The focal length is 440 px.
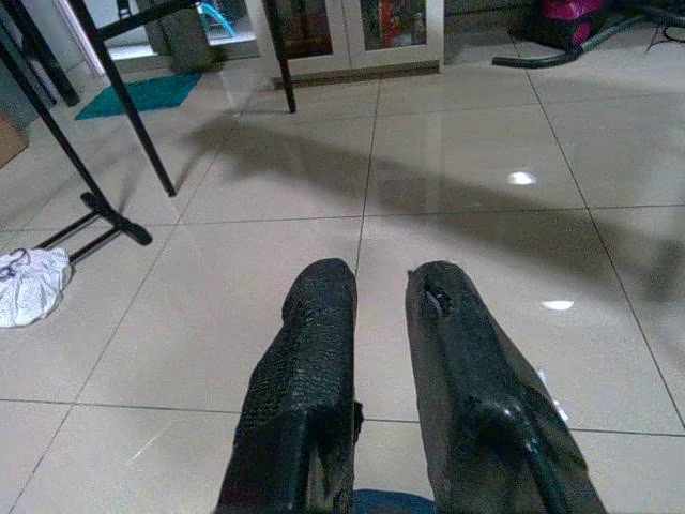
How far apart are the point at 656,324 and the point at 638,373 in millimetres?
119

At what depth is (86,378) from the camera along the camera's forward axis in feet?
2.860

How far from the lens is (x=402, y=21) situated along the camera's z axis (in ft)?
4.760

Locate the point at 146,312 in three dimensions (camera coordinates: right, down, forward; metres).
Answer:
(-0.445, 0.123, 0.968)

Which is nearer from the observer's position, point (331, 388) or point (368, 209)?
point (331, 388)

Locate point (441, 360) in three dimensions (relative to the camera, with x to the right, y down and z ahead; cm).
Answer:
(1.5, 1.6, 6.7)

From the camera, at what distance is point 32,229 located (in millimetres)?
1218

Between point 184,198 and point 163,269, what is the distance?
0.270m

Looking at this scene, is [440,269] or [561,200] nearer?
[440,269]

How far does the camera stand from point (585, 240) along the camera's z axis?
954 mm

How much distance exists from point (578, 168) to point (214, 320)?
974 millimetres

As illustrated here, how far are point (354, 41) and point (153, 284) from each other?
1062mm

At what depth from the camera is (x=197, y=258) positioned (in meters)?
1.066

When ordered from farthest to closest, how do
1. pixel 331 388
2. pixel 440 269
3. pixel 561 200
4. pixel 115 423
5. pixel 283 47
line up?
pixel 283 47 > pixel 561 200 > pixel 115 423 > pixel 440 269 > pixel 331 388

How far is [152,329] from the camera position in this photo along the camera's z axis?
934mm

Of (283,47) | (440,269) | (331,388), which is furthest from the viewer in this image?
(283,47)

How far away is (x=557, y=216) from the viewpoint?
39.85 inches

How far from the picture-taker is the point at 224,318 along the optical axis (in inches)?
36.65

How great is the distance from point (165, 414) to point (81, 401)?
0.184 metres

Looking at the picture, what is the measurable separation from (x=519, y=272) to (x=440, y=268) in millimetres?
902

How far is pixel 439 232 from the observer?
3.361 feet

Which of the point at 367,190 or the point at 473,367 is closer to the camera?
the point at 473,367

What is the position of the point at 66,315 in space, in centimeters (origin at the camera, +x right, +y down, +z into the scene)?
(-63.8, 13.3, 98.9)
